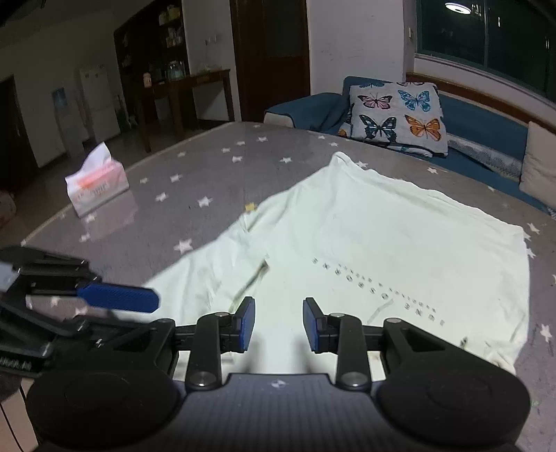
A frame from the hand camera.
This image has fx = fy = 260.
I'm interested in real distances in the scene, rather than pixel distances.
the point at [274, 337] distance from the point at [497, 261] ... 29.6 centimeters
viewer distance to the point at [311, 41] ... 150.9 centimeters
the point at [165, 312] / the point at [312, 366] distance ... 13.5 centimeters
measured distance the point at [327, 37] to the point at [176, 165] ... 169.9 centimeters
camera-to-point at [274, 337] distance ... 21.0 centimeters
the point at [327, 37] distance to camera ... 141.7 centimeters
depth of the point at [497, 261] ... 24.7 centimeters
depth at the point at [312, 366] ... 18.7 centimeters
